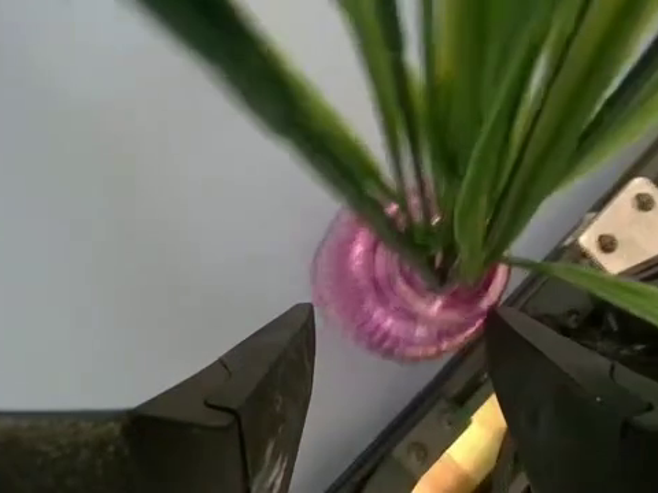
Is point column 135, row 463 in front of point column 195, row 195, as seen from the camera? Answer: yep
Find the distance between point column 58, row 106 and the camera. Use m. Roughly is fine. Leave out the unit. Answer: 0.23
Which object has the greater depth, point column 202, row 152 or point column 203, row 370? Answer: point column 202, row 152
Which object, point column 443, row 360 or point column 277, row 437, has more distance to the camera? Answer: point column 443, row 360
